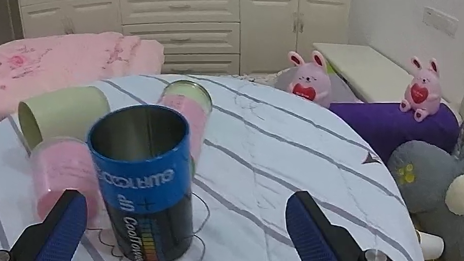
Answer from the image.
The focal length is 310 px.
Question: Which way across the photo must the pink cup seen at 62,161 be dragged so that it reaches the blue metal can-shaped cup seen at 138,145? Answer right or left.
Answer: right

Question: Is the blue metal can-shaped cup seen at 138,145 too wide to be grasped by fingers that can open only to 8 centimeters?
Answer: no

